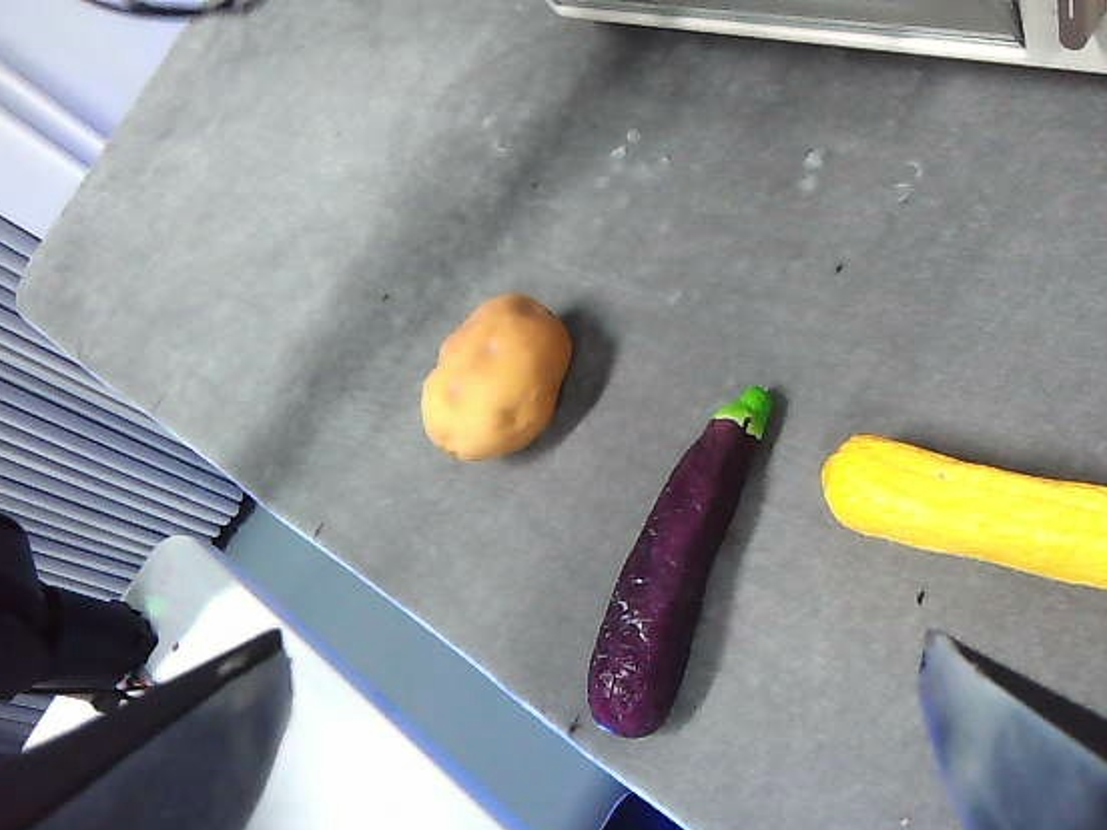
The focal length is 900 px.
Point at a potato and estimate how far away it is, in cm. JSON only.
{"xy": [488, 399], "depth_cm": 45.1}
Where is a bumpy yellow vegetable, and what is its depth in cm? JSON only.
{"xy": [1077, 532], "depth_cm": 30.7}
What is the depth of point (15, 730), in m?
1.58
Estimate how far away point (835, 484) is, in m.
0.36
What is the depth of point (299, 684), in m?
0.50
